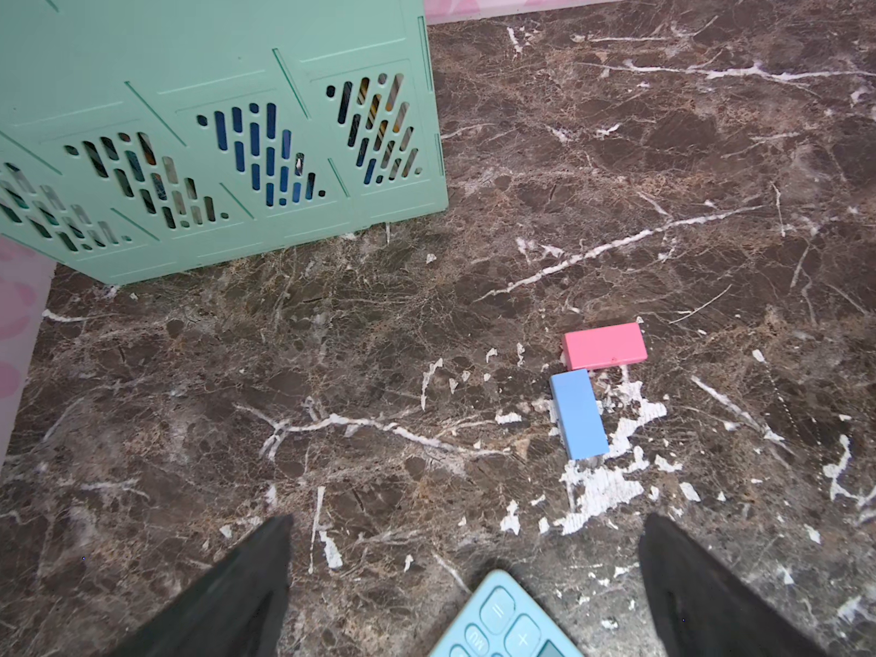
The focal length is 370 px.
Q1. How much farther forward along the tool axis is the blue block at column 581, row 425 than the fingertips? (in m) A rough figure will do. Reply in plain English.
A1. Depth-wise, along the approach, the blue block at column 581, row 425 lies in front of the fingers by 0.15 m.

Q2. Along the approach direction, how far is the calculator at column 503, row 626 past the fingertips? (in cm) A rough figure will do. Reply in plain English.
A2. The gripper's remaining advance to be level with the calculator at column 503, row 626 is 7 cm.

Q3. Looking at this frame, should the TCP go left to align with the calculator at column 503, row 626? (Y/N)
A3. N

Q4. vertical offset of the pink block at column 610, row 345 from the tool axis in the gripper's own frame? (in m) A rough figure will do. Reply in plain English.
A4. In the tool frame, the vertical correction needed to align with the pink block at column 610, row 345 is 0.06 m down.

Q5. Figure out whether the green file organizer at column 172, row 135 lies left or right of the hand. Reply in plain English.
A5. Relative to my fingers, the green file organizer at column 172, row 135 is on my left.

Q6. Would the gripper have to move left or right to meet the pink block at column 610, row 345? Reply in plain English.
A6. To reach the pink block at column 610, row 345, the hand has to go right.

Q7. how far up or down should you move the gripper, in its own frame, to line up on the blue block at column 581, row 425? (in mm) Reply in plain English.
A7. The up/down move of the end effector in its own frame that lines it up with the blue block at column 581, row 425 is 96 mm down.

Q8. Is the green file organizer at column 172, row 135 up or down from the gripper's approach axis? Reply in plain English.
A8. To aim directly at the green file organizer at column 172, row 135, the end effector must shift, in its own frame, up.

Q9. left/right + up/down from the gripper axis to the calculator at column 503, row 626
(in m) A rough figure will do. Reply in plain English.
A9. The sideways and vertical offset from the gripper's axis to the calculator at column 503, row 626 is 0.03 m to the right and 0.18 m down.

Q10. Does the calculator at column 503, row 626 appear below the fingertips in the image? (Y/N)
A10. Y.

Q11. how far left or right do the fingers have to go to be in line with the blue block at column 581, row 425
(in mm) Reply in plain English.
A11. Measured left/right from the fingertips, the blue block at column 581, row 425 sits 86 mm to the right.

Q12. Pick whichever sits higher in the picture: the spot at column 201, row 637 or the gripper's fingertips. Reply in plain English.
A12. The gripper's fingertips are higher in the picture.

